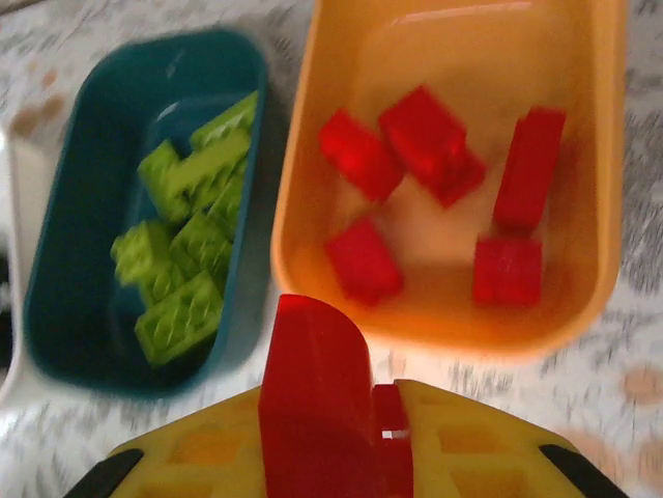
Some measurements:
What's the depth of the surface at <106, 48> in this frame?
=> 40.6 cm, roughly.
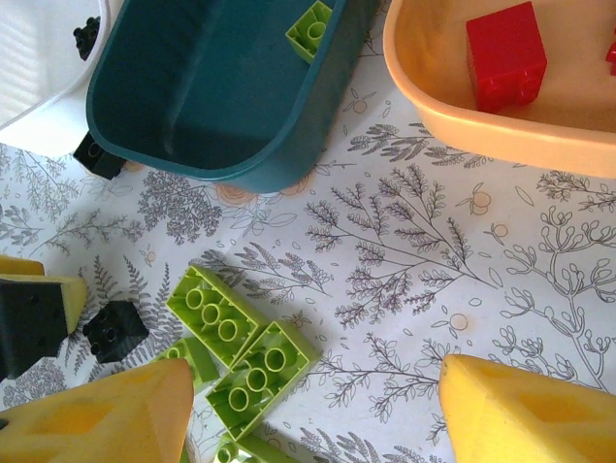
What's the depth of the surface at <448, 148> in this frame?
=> 22.5 cm, roughly.
